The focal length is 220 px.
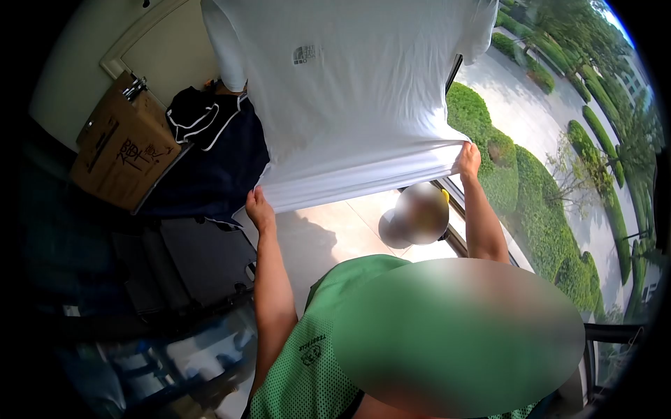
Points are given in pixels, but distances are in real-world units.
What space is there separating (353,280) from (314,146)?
0.272 meters

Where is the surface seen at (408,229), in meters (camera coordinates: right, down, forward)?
(0.399, 0.172, 1.256)

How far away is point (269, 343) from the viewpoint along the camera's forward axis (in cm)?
25.0

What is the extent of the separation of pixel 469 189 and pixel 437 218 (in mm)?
813

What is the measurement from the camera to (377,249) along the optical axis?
1.306 meters

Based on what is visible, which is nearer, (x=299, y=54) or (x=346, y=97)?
(x=299, y=54)

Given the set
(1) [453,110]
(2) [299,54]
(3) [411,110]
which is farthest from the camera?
(1) [453,110]

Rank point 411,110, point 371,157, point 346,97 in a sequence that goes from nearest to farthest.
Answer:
point 346,97 < point 411,110 < point 371,157

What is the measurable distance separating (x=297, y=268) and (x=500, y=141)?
5.279 metres

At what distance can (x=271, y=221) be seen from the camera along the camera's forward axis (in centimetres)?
45.7

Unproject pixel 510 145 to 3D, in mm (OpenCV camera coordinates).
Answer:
(3901, -1289, 3786)

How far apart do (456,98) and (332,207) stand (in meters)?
3.765

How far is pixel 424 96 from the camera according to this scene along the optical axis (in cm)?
36.5

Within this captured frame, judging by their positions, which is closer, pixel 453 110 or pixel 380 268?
pixel 380 268

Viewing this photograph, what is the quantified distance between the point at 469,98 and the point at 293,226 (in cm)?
421.4

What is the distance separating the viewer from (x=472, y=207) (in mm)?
384

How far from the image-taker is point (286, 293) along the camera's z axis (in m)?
0.365

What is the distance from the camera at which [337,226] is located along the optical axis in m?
1.341

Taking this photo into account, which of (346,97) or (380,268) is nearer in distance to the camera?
(346,97)

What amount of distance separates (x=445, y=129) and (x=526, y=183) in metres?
5.767

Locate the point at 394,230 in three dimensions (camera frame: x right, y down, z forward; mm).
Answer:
(317, 185, 1291)

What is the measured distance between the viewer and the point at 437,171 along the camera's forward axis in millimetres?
484

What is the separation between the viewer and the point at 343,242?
1.313m
